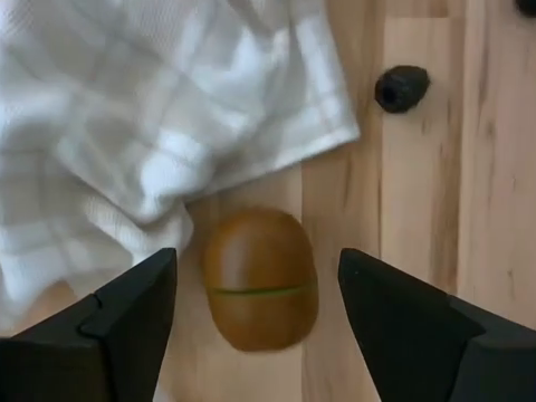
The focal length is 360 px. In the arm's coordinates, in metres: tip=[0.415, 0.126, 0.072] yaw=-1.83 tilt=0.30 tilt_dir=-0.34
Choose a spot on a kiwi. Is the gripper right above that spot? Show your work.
Kiwi: pixel (259, 278)
Spot straight below the gripper: (254, 245)
Error right in the image ≈ 0.001 m
Error up in the image ≈ -0.013 m
Image right, in the arm's axes = (cos(yaw), sin(yaw)) = (cos(-1.83), sin(-1.83)) = (-0.256, -0.967)
Image up, in the arm's axes = (-sin(yaw), cos(yaw)) = (0.967, -0.256)
Move = error right · image right + error up · image up = 0.001 · (-0.256, -0.967) + (-0.013) · (0.967, -0.256) = (-0.013, 0.002) m
Target = tip + move = (0.415, 0.126) + (-0.013, 0.002) = (0.402, 0.128) m
Length of the move = √((-0.013)² + 0.002²) = 0.013 m
Lined up (within 0.02 m)? 0.013 < 0.02, so yes
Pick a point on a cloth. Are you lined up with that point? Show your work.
Cloth: pixel (96, 133)
Spot straight below the gripper: (254, 245)
Error right in the image ≈ -0.066 m
Error up in the image ≈ 0.047 m
Image right, in the arm's axes = (cos(yaw), sin(yaw)) = (cos(-1.83), sin(-1.83)) = (-0.256, -0.967)
Image up, in the arm's axes = (-sin(yaw), cos(yaw)) = (0.967, -0.256)
Move = error right · image right + error up · image up = -0.066 · (-0.256, -0.967) + 0.047 · (0.967, -0.256) = (0.062, 0.052) m
Target = tip + move = (0.415, 0.126) + (0.062, 0.052) = (0.477, 0.178) m
Length of the move = √(0.062² + 0.052²) = 0.081 m
Lined up (within 0.02 m)? 0.081 ≥ 0.02, so no
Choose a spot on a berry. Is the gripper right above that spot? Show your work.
Berry: pixel (401, 88)
Spot straight below the gripper: (254, 245)
Error right in the image ≈ 0.073 m
Error up in the image ≈ 0.071 m
Image right, in the arm's axes = (cos(yaw), sin(yaw)) = (cos(-1.83), sin(-1.83)) = (-0.256, -0.967)
Image up, in the arm's axes = (-sin(yaw), cos(yaw)) = (0.967, -0.256)
Move = error right · image right + error up · image up = 0.073 · (-0.256, -0.967) + 0.071 · (0.967, -0.256) = (0.050, -0.089) m
Target = tip + move = (0.415, 0.126) + (0.050, -0.089) = (0.465, 0.037) m
Length of the move = √(0.050² + (-0.089)²) = 0.102 m
Lined up (within 0.02 m)? 0.102 ≥ 0.02, so no
